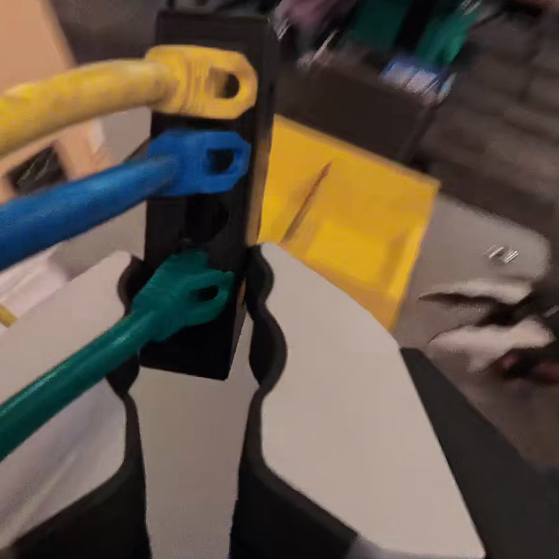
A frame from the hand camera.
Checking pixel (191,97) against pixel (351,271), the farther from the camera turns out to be pixel (351,271).
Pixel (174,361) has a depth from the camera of 5.0 inches.
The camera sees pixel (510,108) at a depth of 104.6 inches.
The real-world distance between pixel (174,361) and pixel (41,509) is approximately 2.6 inches.
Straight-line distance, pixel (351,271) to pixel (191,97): 24.7 inches.
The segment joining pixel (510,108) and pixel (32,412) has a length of 114.5 inches.
